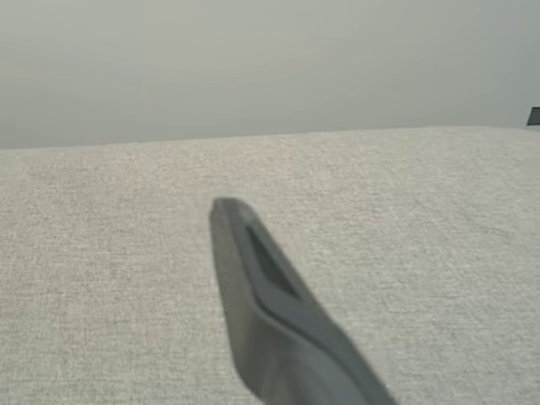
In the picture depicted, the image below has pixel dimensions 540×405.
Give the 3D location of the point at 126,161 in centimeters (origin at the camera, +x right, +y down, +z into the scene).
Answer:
(-9.6, -2.7, 41.6)

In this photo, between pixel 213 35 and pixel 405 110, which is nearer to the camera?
pixel 213 35

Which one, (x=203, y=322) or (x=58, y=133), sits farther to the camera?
(x=58, y=133)

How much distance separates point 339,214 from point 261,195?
0.045 metres

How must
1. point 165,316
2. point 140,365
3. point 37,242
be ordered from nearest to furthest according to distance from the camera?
1. point 140,365
2. point 165,316
3. point 37,242

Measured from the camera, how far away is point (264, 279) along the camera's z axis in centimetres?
9.2

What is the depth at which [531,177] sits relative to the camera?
1.441 ft

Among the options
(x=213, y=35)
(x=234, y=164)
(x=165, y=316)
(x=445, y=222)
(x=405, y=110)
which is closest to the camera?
(x=165, y=316)

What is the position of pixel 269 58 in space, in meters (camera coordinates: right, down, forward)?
(0.000, -0.141, 0.620)

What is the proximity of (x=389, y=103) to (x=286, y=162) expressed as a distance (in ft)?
0.881

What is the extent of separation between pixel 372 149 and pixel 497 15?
0.257 meters

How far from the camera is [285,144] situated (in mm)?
459

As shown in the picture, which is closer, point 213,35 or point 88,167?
point 88,167

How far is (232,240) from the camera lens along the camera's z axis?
9.8 centimetres

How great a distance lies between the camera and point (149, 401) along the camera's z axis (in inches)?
9.54

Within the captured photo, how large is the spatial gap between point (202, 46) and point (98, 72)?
108 millimetres

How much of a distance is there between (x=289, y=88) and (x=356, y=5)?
0.098 meters

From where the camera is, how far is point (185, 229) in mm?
342

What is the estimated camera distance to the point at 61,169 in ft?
1.311

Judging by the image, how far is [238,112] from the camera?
648mm

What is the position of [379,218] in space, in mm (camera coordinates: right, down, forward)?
(57, 8, 374)

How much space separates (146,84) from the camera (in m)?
0.616

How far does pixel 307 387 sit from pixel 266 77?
0.573m
